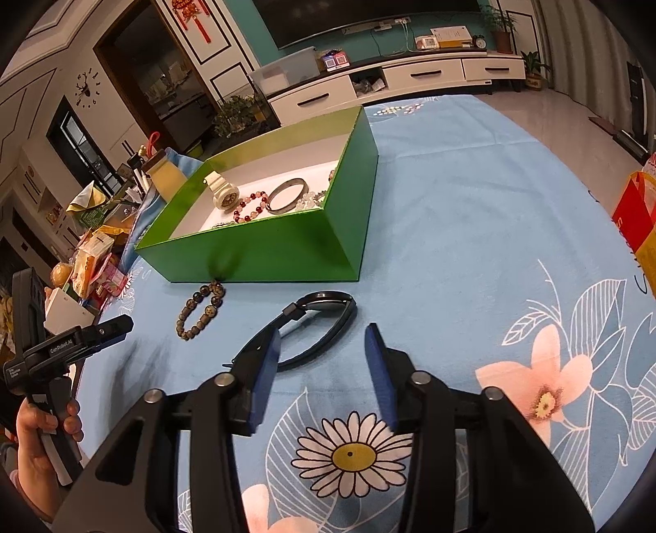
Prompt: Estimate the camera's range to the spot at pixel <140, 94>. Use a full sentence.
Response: Relative to the camera, the spot at pixel <140, 94> sits at a depth of 167.3 cm.

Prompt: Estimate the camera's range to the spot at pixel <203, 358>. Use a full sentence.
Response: Relative to the camera, the spot at pixel <203, 358> sits at a depth of 20.6 cm.

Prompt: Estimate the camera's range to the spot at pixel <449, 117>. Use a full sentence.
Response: Relative to the camera, the spot at pixel <449, 117> sits at a depth of 32.0 cm.

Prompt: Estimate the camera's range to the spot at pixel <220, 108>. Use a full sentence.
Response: Relative to the camera, the spot at pixel <220, 108> sits at a depth of 169.4 cm.

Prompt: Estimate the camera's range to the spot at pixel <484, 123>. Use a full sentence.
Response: Relative to the camera, the spot at pixel <484, 123> sits at a depth of 28.0 cm.

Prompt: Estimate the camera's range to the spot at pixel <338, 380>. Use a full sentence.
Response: Relative to the camera, the spot at pixel <338, 380> sits at a depth of 15.5 cm.

